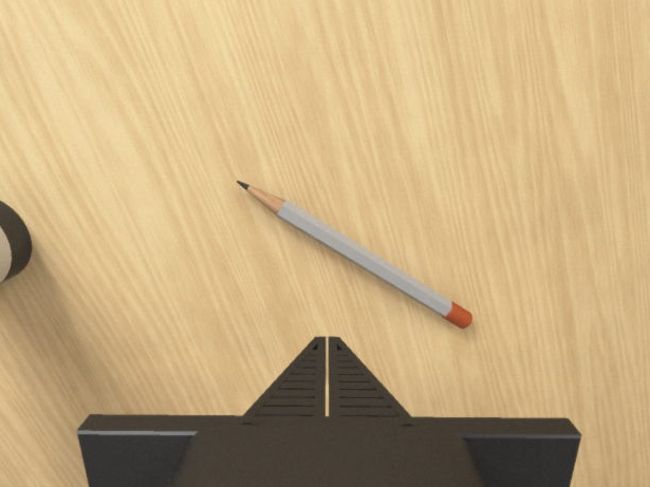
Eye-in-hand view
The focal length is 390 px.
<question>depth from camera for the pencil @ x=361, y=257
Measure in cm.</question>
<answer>20.4 cm</answer>
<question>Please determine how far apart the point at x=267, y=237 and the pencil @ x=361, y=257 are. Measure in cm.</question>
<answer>5.1 cm</answer>
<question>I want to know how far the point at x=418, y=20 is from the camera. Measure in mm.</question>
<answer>180 mm</answer>
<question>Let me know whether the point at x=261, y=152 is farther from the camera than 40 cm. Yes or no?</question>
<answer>no</answer>
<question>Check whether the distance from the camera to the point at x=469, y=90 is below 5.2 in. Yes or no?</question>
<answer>no</answer>
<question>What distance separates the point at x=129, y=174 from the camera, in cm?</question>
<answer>19.9 cm</answer>
